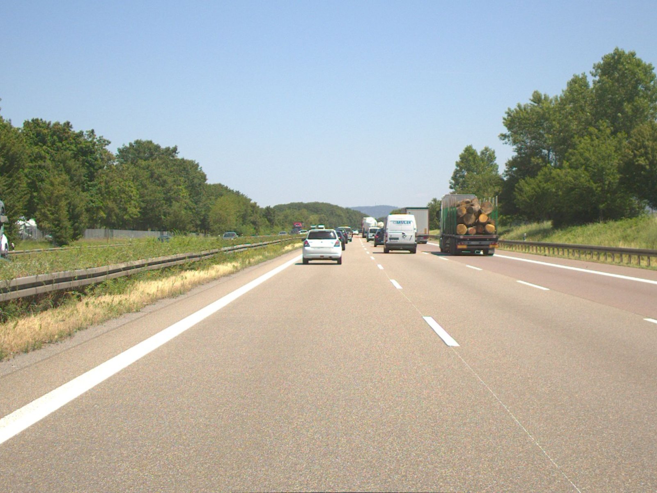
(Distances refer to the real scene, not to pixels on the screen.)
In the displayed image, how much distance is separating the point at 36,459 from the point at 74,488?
1.03 meters

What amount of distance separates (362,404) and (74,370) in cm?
417

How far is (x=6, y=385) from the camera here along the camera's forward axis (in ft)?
44.5

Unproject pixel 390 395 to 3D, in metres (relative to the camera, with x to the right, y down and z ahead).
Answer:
(0.56, 1.34, 12.77)

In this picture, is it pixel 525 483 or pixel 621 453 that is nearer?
pixel 525 483

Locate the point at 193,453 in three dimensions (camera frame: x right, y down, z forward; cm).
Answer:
(-92, 140, 957)

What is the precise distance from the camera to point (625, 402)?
40.8 ft

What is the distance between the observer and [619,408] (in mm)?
11918

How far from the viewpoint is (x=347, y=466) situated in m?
9.02

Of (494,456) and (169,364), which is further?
(169,364)

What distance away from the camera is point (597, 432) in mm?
10602

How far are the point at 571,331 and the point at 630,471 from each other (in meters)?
12.1

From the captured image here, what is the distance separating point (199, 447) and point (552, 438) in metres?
2.58

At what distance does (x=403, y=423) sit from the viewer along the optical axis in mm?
10972

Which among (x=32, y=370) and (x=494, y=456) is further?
(x=32, y=370)

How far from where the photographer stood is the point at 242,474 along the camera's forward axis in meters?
8.66

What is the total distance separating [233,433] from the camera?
409 inches

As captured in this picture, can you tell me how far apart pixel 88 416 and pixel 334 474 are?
3.20m

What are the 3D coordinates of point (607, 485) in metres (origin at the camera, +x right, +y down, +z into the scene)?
(1.65, 1.41, 8.34)

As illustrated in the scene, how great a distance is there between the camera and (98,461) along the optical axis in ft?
30.2

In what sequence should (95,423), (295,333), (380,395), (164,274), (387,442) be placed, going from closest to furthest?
(387,442) < (95,423) < (380,395) < (295,333) < (164,274)

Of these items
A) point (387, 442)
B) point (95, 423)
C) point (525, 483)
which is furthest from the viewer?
point (95, 423)

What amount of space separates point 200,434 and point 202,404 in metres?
1.74
